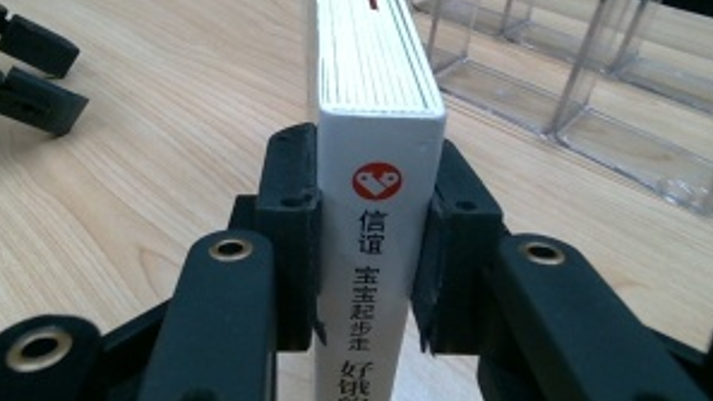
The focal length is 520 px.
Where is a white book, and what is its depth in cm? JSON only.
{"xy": [375, 99], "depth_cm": 7.2}
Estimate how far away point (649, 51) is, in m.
0.37
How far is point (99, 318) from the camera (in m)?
0.19
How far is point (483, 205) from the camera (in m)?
0.08
